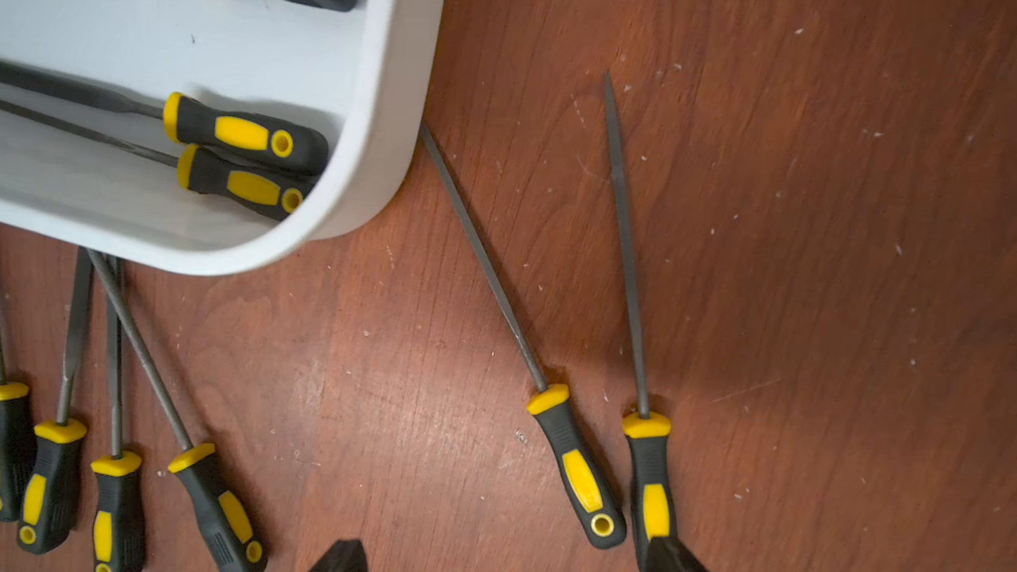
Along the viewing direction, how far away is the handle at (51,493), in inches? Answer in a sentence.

The depth of the handle at (51,493) is 7.6 inches.

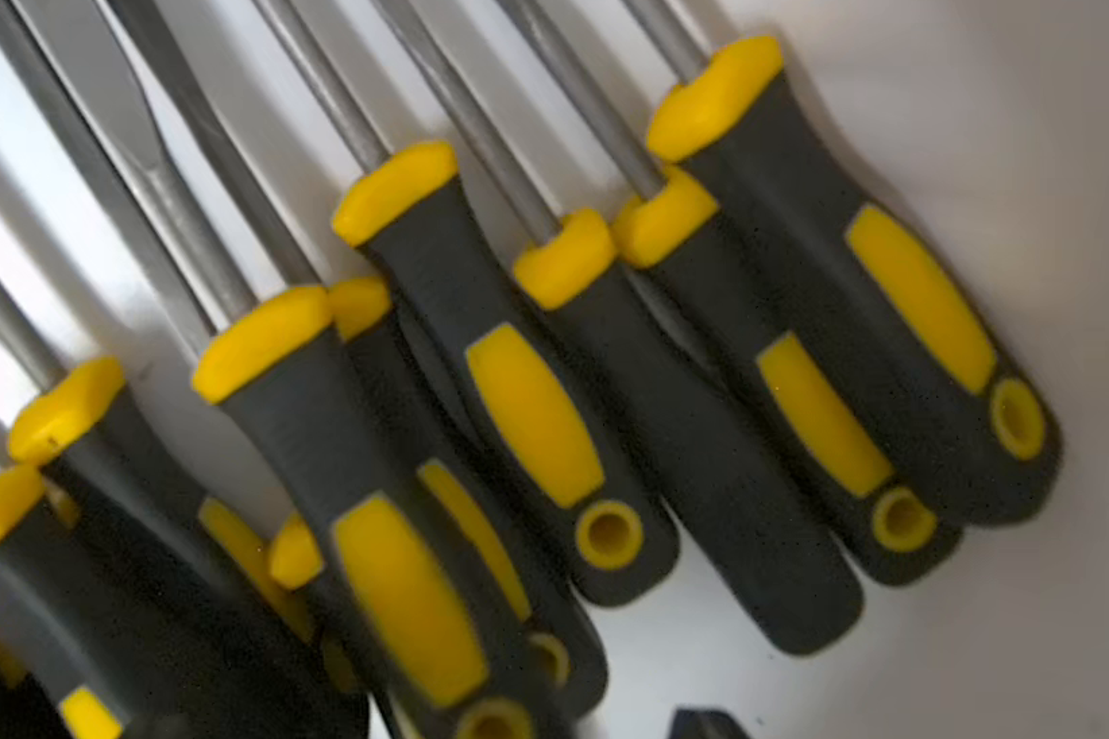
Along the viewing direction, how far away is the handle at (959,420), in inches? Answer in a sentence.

The depth of the handle at (959,420) is 4.2 inches.

